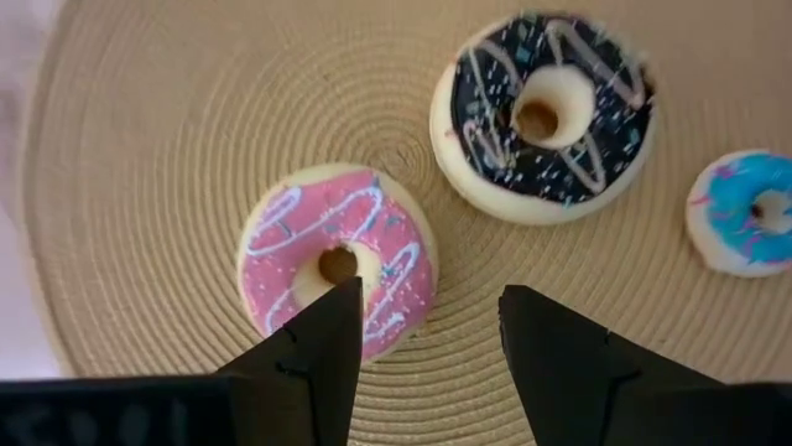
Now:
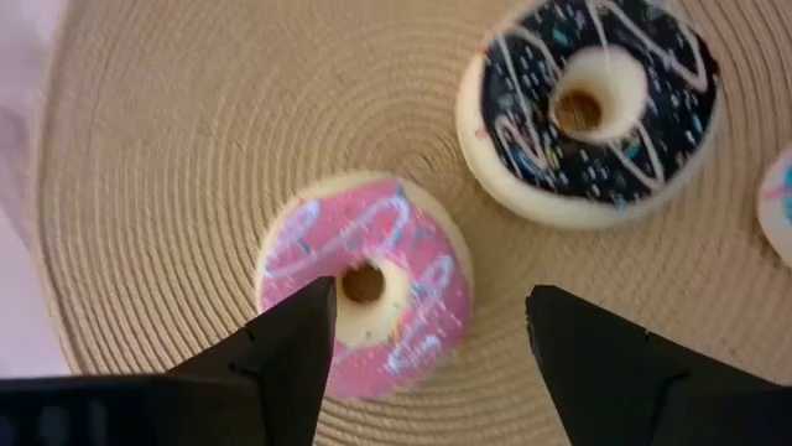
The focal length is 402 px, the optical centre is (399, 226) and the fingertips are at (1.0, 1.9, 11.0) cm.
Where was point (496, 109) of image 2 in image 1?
[464, 114]
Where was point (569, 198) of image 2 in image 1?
[525, 197]
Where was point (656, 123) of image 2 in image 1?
[601, 134]
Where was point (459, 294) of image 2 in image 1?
[423, 277]
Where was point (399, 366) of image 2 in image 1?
[366, 339]
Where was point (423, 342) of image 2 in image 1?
[389, 318]
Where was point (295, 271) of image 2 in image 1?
[275, 251]
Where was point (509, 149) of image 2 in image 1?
[473, 149]
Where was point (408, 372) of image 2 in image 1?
[374, 344]
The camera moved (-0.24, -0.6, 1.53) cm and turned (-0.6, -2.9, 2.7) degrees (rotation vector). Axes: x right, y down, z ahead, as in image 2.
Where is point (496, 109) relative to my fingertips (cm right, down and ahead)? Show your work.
Same point in image 1: (464, 114)
Lens distortion: small
Without the rotation = (464, 114) rotated by (0.6, 2.9, -2.7) degrees = (480, 105)
Disparity in x = 480 − 496 = -16 px
Pixels from centre = 480 − 399 = 81 px
Depth = (focal length × move right − pixels from centre × move ahead) / disparity = (402 × (-0.24) − 81 × 1.53) / (-16) = (-96.48 − 123.93) / (-16) = -220.41 / (-16) = 13.8 cm
Right of the camera = (x − centre x) × depth / focal length = (496 − 399) × 13.8 / 402 = 3.3 cm
Down from the camera = (y − centre y) × depth / focal length = (109 − 226) × 13.8 / 402 = -4.0 cm
Offset = (right, down, depth) − fingertips = (3.3, -4.0, 13.8) − (1.0, 1.9, 11.0) = (2.3, -5.9, 2.8) cm
Between the fingers? no
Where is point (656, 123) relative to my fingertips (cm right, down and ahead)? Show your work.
Same point in image 1: (601, 134)
Lens distortion: small
Without the rotation = (601, 134) rotated by (0.6, 2.9, -2.7) degrees = (623, 117)
Disparity in x = 623 − 656 = -33 px
Pixels from centre = 623 − 399 = 224 px
Depth = (focal length × move right − pixels from centre × move ahead) / disparity = (402 × (-0.24) − 224 × 1.53) / (-33) = (-96.48 − 342.72) / (-33) = -439.2 / (-33) = 13.3 cm
Right of the camera = (x − centre x) × depth / focal length = (656 − 399) × 13.3 / 402 = 8.5 cm
Down from the camera = (y − centre y) × depth / focal length = (123 − 226) × 13.3 / 402 = -3.4 cm
Offset = (right, down, depth) − fingertips = (8.5, -3.4, 13.3) − (1.0, 1.9, 11.0) = (7.5, -5.3, 2.3) cm
Between the fingers? no
